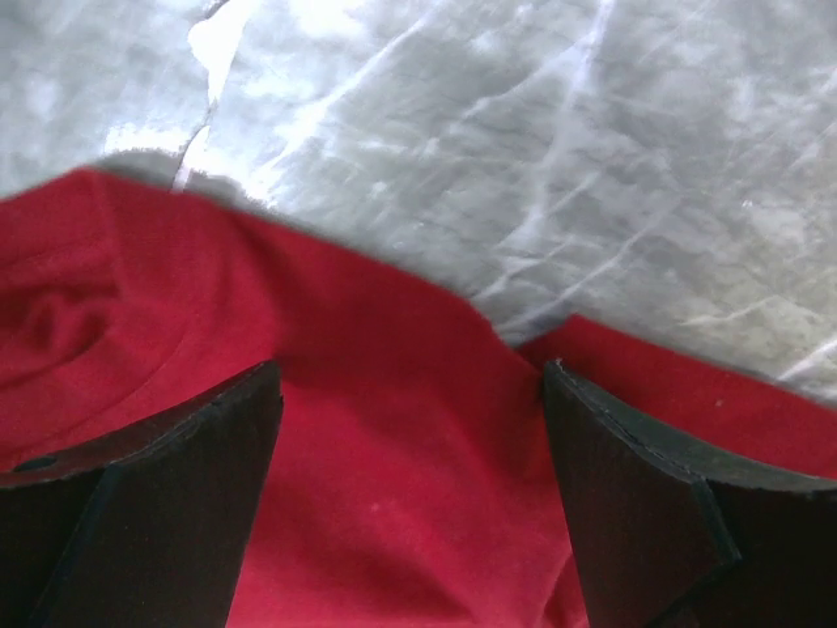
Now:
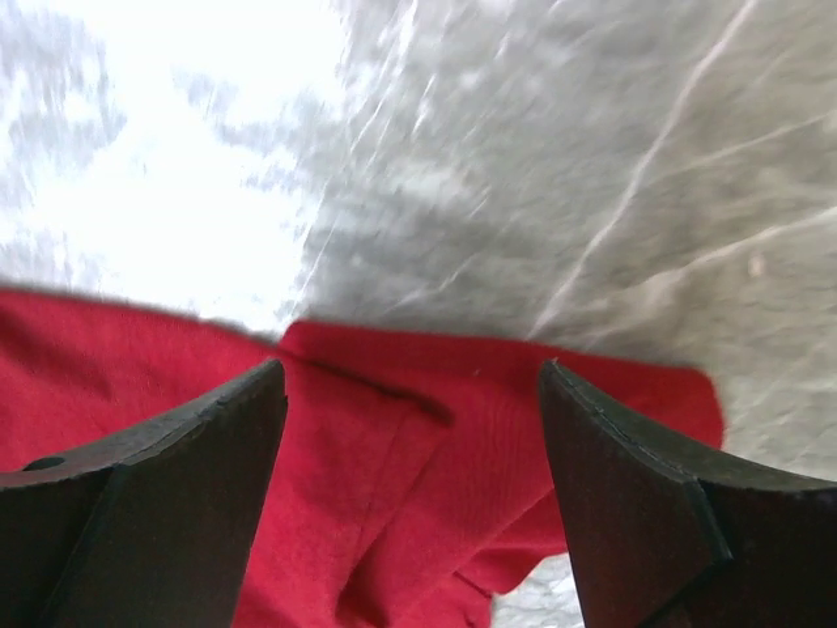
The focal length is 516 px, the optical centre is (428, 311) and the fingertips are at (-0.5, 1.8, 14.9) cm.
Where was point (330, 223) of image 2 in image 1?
[666, 231]
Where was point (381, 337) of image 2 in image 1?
[649, 349]
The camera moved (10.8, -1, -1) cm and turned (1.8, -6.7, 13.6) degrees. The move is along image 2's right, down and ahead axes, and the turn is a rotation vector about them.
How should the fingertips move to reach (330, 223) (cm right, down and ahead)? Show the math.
Match in image 1: (666, 231)
Lens distortion: small
With the camera's turn undone = (666, 231) rotated by (-1.8, 6.7, -13.6) degrees = (716, 179)
Shift in x = 716 - 330 = 386 px
Pixels from centre = 716 - 428 = 288 px
Depth = (focal length × move right - pixels from centre × move ahead) / shift = (516 × 10.8 - 288 × (-1)) / 386 = (5572.8 - (-288)) / 386 = 5860.8 / 386 = 15.2 cm
Right of the camera = (x - centre x) × depth / focal length = (330 - 428) × 15.2 / 516 = -2.9 cm
Down from the camera = (y - centre y) × depth / focal length = (223 - 311) × 15.2 / 516 = -2.6 cm
Offset = (right, down, depth) - fingertips = (-2.9, -2.6, 15.2) - (-0.5, 1.8, 14.9) = (-2.4, -4.4, 0.3) cm
Between the fingers? no
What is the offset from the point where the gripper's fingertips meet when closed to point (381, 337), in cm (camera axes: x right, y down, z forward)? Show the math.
Match in image 1: (649, 349)
Lens distortion: small
With the camera's turn undone = (649, 349) rotated by (-1.8, 6.7, -13.6) degrees = (729, 304)
Shift in x = 729 - 381 = 348 px
Pixels from centre = 729 - 428 = 301 px
Depth = (focal length × move right - pixels from centre × move ahead) / shift = (516 × 10.8 - 301 × (-1)) / 348 = (5572.8 - (-301)) / 348 = 5873.8 / 348 = 16.9 cm
Right of the camera = (x - centre x) × depth / focal length = (381 - 428) × 16.9 / 516 = -1.5 cm
Down from the camera = (y - centre y) × depth / focal length = (337 - 311) × 16.9 / 516 = 0.9 cm
Offset = (right, down, depth) - fingertips = (-1.5, 0.9, 16.9) - (-0.5, 1.8, 14.9) = (-1.0, -0.9, 2.0) cm
Between the fingers? no
